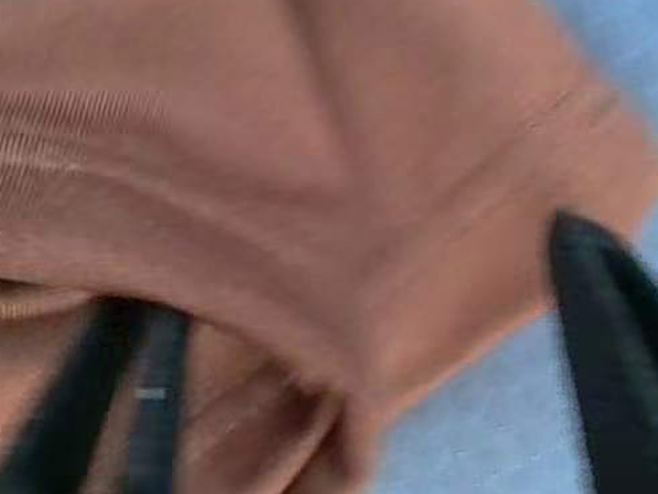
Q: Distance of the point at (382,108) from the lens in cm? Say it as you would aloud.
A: thirteen centimetres
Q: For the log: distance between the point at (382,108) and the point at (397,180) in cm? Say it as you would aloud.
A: one centimetre
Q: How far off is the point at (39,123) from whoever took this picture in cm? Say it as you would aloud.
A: twelve centimetres
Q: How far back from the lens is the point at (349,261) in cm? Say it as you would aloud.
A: thirteen centimetres
